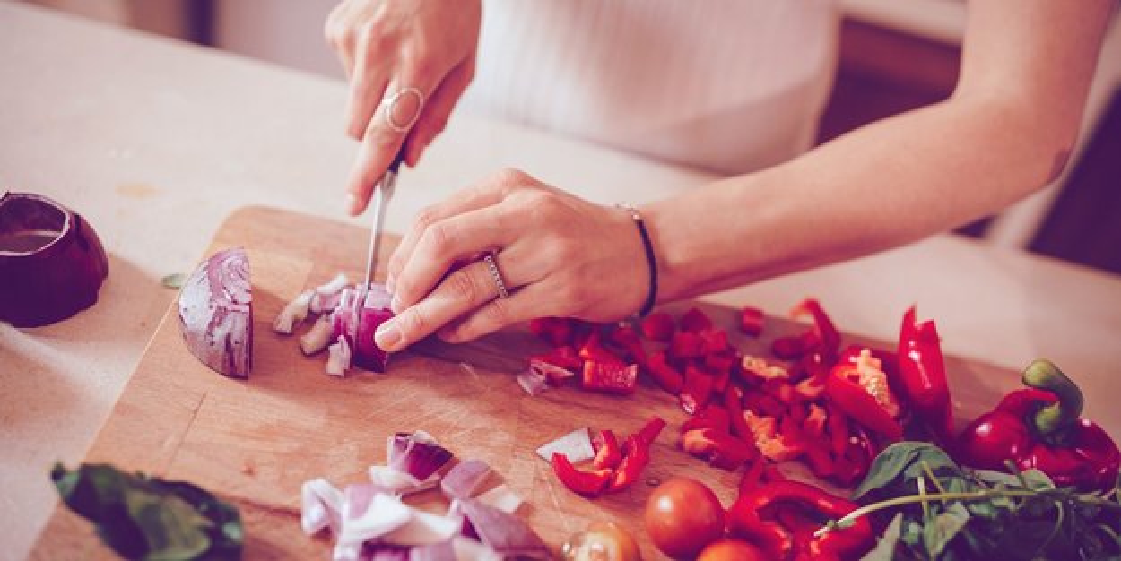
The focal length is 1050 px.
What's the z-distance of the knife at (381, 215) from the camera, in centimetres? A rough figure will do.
61

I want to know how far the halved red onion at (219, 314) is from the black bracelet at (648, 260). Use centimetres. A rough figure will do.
25

